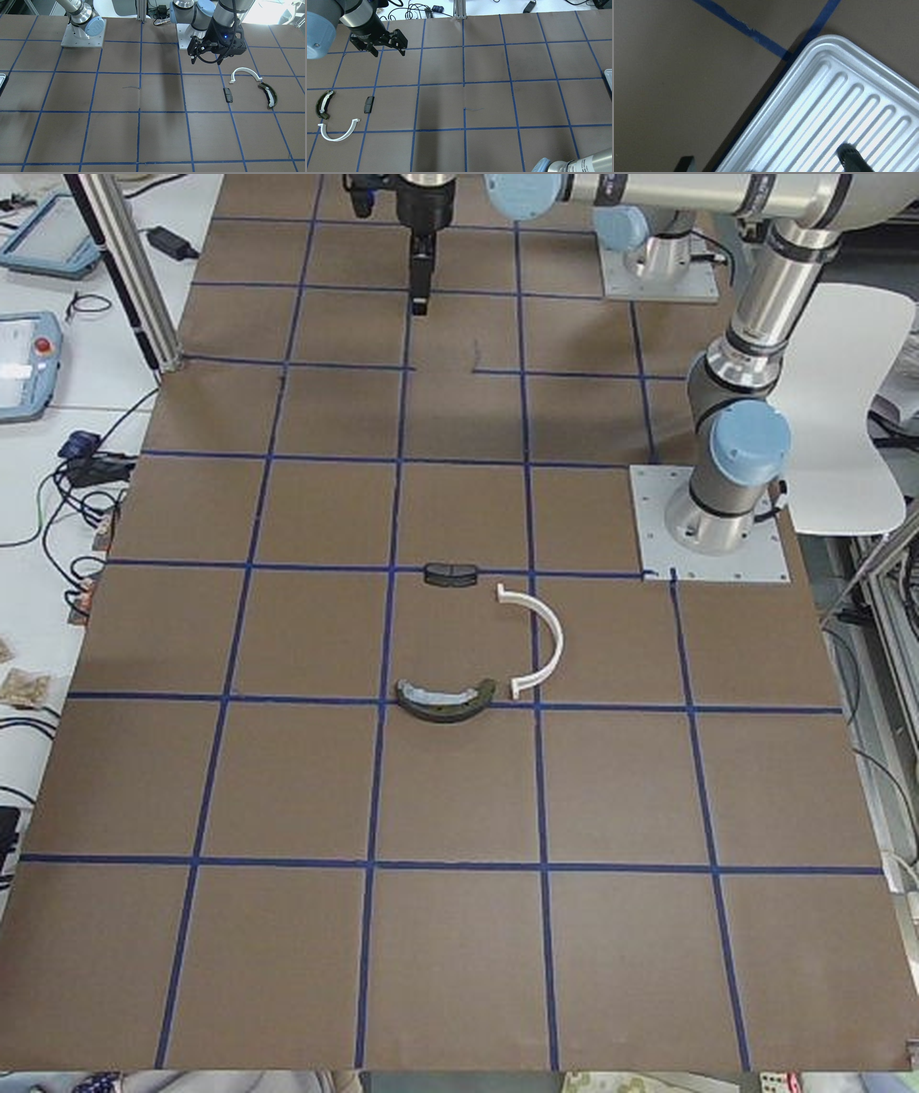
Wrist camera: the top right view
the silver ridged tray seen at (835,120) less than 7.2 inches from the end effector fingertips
Yes
